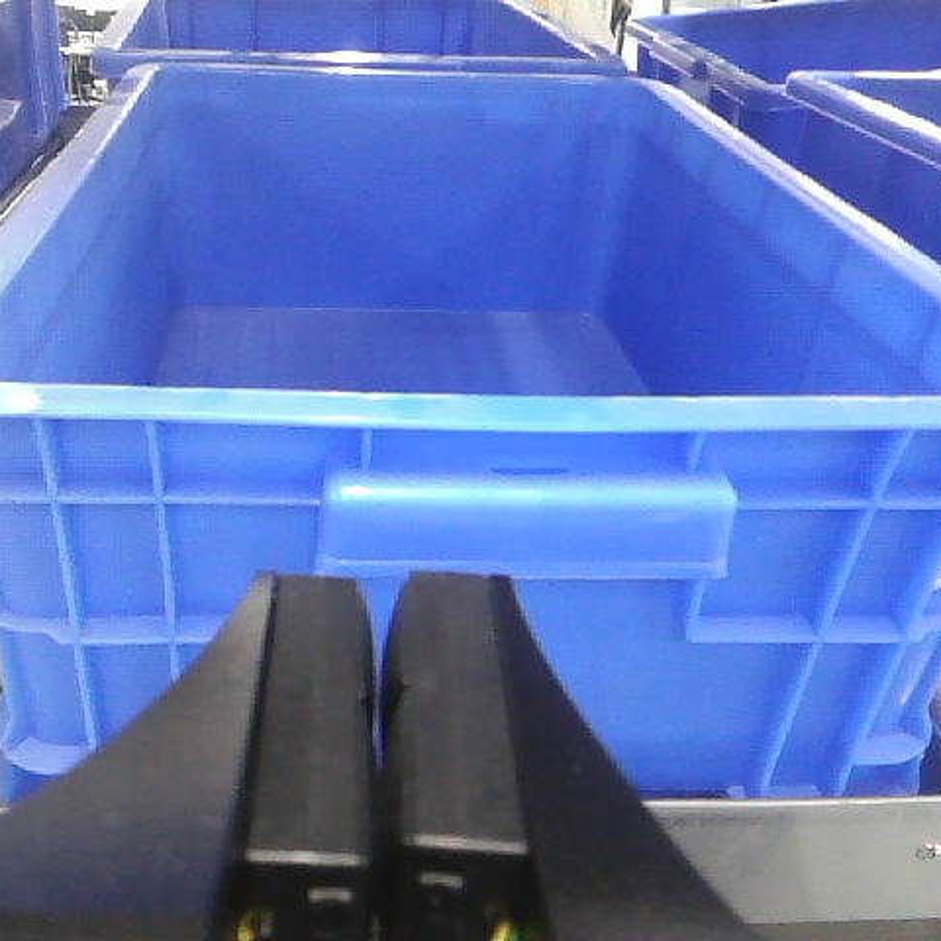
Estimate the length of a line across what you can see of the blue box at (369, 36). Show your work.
Real size ≈ 38.5 cm
Edges: (100, 39), (573, 35)
Apparent size = √((573 − 100)² + (39 − 35)²) = 473 px
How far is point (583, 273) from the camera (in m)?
0.678
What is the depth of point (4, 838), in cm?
6.9
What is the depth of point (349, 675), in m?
0.097
